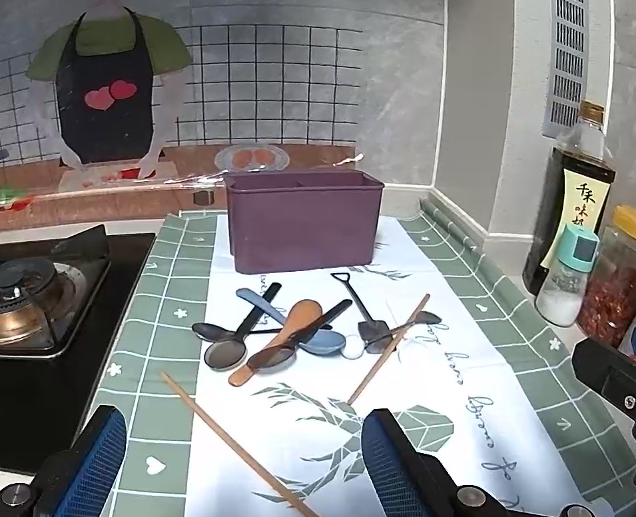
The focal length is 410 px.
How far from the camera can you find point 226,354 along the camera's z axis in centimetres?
35.5

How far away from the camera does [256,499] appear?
0.758 feet

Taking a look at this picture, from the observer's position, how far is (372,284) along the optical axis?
0.497 meters

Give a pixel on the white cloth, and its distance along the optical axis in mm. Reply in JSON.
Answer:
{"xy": [441, 386], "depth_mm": 344}

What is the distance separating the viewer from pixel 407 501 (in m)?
0.077

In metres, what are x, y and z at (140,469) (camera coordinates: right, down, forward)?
(-0.119, 0.146, 0.236)

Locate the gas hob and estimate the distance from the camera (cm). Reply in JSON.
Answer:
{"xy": [8, 306], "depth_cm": 33.4}

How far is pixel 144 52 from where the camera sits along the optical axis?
20.81 inches

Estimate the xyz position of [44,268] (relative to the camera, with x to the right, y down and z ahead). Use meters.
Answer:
(-0.316, 0.005, 0.401)

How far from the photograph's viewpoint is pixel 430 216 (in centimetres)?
67.7

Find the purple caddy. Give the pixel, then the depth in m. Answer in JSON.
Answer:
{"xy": [302, 221], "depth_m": 0.481}

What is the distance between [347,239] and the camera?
0.510 meters

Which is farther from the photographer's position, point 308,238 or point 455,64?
point 455,64

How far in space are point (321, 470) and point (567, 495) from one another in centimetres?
20.4

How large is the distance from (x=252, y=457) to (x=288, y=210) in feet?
0.932

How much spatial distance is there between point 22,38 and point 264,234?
52.2 centimetres

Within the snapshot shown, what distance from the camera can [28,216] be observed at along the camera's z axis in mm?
586

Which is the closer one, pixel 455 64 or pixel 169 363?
pixel 169 363

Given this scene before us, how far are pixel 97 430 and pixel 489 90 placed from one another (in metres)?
0.586

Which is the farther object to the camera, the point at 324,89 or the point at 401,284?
the point at 324,89
